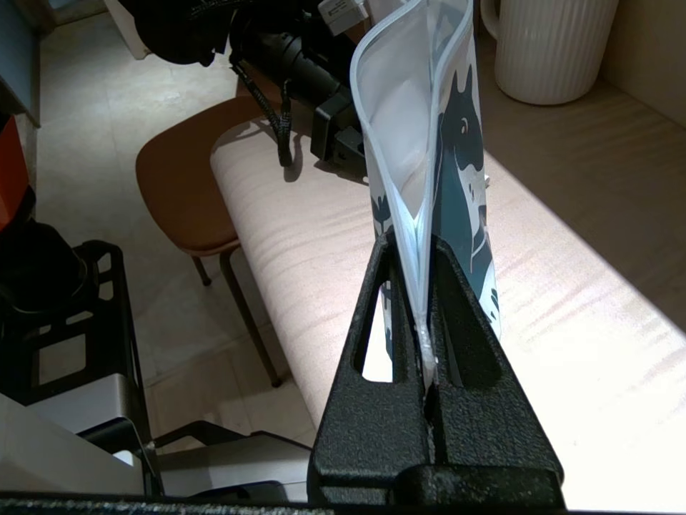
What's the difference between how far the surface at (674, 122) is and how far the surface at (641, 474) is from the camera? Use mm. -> 150 mm
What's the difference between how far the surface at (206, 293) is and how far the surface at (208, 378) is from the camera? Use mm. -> 184 mm
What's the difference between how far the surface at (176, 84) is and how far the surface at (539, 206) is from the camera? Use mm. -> 1901 mm
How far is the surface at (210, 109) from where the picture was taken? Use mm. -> 1064 mm
